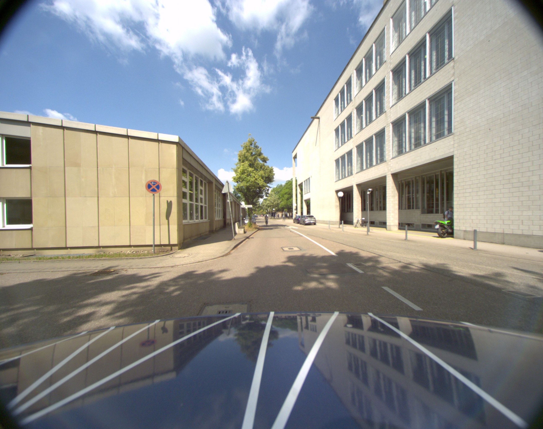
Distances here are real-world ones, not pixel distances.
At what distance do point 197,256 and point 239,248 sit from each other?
2526mm

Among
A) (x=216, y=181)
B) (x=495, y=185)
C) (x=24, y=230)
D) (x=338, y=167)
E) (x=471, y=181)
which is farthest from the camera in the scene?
(x=338, y=167)

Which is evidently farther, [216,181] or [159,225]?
[216,181]

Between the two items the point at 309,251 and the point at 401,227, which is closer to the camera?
the point at 309,251

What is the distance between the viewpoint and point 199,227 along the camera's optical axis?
12786 mm

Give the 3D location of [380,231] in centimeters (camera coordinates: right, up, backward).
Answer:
(864, -120, -1530)

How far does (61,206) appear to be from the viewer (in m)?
7.83

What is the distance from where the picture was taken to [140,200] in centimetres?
813

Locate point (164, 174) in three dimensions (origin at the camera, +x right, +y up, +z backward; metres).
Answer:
(-4.66, 1.83, -8.22)

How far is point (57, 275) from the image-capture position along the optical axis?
5.67 m

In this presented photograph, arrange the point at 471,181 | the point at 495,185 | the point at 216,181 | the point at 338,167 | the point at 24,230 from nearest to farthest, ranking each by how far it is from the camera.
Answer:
1. the point at 24,230
2. the point at 495,185
3. the point at 471,181
4. the point at 216,181
5. the point at 338,167

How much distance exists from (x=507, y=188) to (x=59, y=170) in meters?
19.1

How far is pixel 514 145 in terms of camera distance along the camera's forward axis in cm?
816

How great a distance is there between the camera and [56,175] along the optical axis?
7.78 m

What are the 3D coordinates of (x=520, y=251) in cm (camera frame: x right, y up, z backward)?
(955, -133, -736)

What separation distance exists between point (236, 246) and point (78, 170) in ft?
24.2

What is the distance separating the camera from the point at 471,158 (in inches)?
385

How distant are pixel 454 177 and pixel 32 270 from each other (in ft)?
61.9

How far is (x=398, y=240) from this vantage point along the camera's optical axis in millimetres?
10851

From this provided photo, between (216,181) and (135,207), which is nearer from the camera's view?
(135,207)

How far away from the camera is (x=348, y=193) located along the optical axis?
28595 mm

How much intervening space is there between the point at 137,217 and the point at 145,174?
1874 millimetres

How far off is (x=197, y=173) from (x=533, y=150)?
15.7 m
